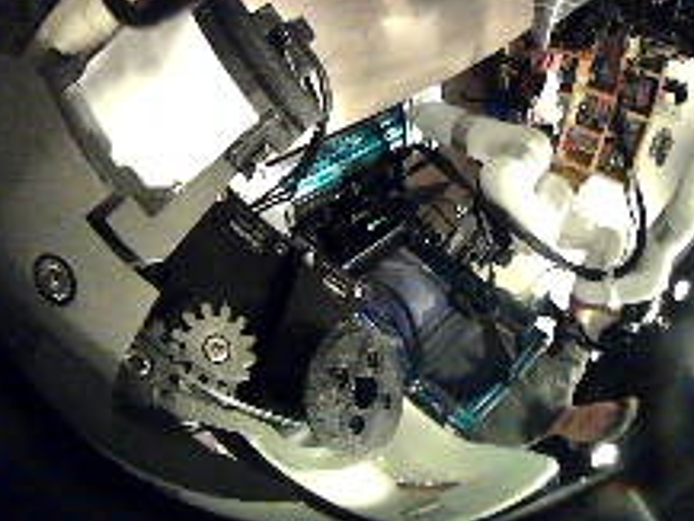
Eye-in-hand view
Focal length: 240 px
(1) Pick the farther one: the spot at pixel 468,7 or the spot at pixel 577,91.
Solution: the spot at pixel 577,91
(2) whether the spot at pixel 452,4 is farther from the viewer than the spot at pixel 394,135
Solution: no
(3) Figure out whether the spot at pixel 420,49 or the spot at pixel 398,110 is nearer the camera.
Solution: the spot at pixel 420,49
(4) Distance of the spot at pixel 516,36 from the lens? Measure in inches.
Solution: roughly 14.9 inches
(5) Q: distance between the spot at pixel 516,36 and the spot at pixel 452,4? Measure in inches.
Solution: roughly 14.7 inches
